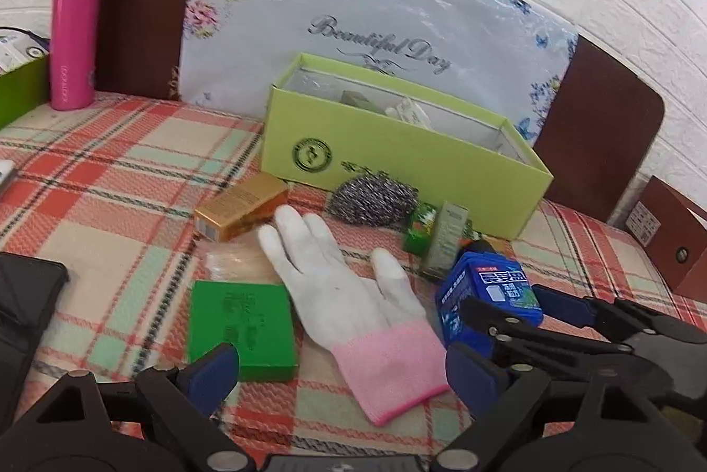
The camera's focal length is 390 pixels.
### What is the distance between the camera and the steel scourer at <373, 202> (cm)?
31.1 cm

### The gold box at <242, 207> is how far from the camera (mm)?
271 mm

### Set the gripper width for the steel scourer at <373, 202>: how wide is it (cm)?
4.5 cm

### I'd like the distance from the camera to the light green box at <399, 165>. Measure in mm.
326 mm

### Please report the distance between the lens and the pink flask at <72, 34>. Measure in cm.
31.3 cm

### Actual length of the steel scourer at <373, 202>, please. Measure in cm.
7.2 cm

